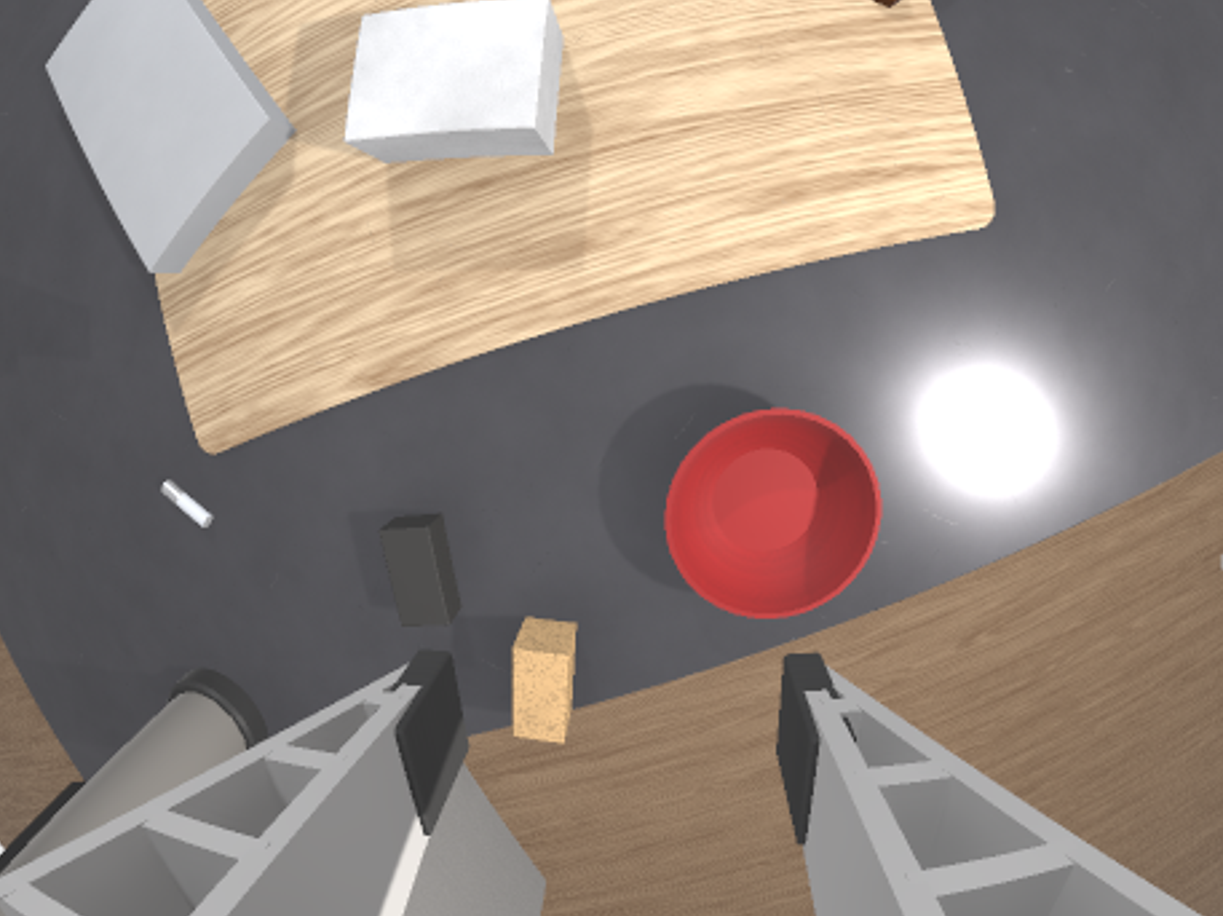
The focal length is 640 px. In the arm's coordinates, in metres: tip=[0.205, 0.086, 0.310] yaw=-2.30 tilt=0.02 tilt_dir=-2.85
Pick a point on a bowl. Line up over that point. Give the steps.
Bowl: pixel (772, 512)
Where the gripper would land: (646, 432)
Error right in the picture ≈ 0.070 m
Error up in the picture ≈ -0.046 m
Picture right, in the arm's axes = (cos(yaw), sin(yaw)) = (cos(-2.30), sin(-2.30)) = (-0.666, -0.746)
Picture up, in the arm's axes = (-sin(yaw), cos(yaw)) = (0.746, -0.666)
Move = error right × picture right + error up × picture up = 0.070 × (-0.666, -0.746) + (-0.046) × (0.746, -0.666) = (-0.081, -0.022) m
New position = tip + move = (0.205, 0.086) + (-0.081, -0.022) = (0.124, 0.064) m
Distance to move = √((-0.081)² + (-0.022)²) = 0.084 m
Lined up already (within 0.02 m)? 0.084 ≥ 0.02, so no
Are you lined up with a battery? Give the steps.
Battery: pixel (185, 504)
Where the gripper would land: (646, 432)
Error right in the picture ≈ -0.312 m
Error up in the picture ≈ -0.039 m
Picture right, in the arm's axes = (cos(yaw), sin(yaw)) = (cos(-2.30), sin(-2.30)) = (-0.666, -0.746)
Picture up, in the arm's axes = (-sin(yaw), cos(yaw)) = (0.746, -0.666)
Move = error right × picture right + error up × picture up = -0.312 × (-0.666, -0.746) + (-0.039) × (0.746, -0.666) = (0.179, 0.259) m
New position = tip + move = (0.205, 0.086) + (0.179, 0.259) = (0.384, 0.345) m
Distance to move = √(0.179² + 0.259²) = 0.315 m
Lined up (within 0.02 m)? 0.315 ≥ 0.02, so no
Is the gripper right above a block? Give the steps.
Block: pixel (421, 569)
Where the gripper would land: (646, 432)
Error right in the picture ≈ -0.127 m
Error up in the picture ≈ -0.071 m
Picture right, in the arm's axes = (cos(yaw), sin(yaw)) = (cos(-2.30), sin(-2.30)) = (-0.666, -0.746)
Picture up, in the arm's axes = (-sin(yaw), cos(yaw)) = (0.746, -0.666)
Move = error right × picture right + error up × picture up = -0.127 × (-0.666, -0.746) + (-0.071) × (0.746, -0.666) = (0.032, 0.142) m
New position = tip + move = (0.205, 0.086) + (0.032, 0.142) = (0.237, 0.228) m
Distance to move = √(0.032² + 0.142²) = 0.146 m
Lined up (within 0.02 m)? 0.146 ≥ 0.02, so no
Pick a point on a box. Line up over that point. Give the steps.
Box: pixel (541, 678)
Where the gripper would land: (646, 432)
Error right in the picture ≈ -0.060 m
Error up in the picture ≈ -0.130 m
Picture right, in the arm's axes = (cos(yaw), sin(yaw)) = (cos(-2.30), sin(-2.30)) = (-0.666, -0.746)
Picture up, in the arm's axes = (-sin(yaw), cos(yaw)) = (0.746, -0.666)
Move = error right × picture right + error up × picture up = -0.060 × (-0.666, -0.746) + (-0.130) × (0.746, -0.666) = (-0.057, 0.131) m
New position = tip + move = (0.205, 0.086) + (-0.057, 0.131) = (0.148, 0.217) m
Distance to move = √((-0.057)² + 0.131²) = 0.143 m
Lined up already (within 0.02 m)? 0.143 ≥ 0.02, so no
